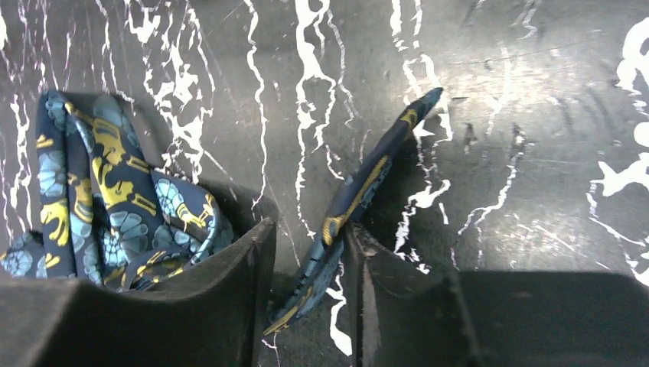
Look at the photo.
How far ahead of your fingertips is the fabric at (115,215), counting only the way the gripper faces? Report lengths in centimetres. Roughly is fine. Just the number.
5
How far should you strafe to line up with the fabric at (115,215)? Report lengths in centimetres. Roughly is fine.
left by 13
